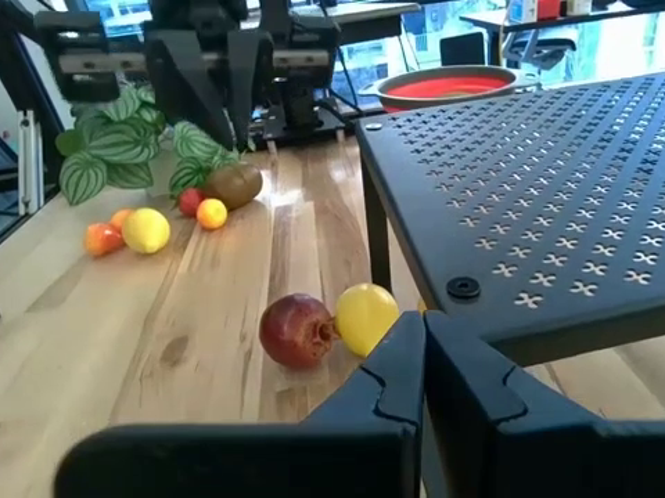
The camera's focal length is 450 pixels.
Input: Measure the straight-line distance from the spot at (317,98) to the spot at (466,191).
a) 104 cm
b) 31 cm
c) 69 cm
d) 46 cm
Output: c
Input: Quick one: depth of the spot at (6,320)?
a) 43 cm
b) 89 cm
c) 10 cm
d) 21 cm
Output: a
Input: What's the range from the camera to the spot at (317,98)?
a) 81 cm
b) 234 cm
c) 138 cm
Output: a
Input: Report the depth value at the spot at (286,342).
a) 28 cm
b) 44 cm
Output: a
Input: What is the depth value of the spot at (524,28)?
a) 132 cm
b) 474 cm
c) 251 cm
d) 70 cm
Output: c
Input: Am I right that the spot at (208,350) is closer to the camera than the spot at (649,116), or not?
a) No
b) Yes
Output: a
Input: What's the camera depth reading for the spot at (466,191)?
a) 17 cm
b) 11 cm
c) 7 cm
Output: a
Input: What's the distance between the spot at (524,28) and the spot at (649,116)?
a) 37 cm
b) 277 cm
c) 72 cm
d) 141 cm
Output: b
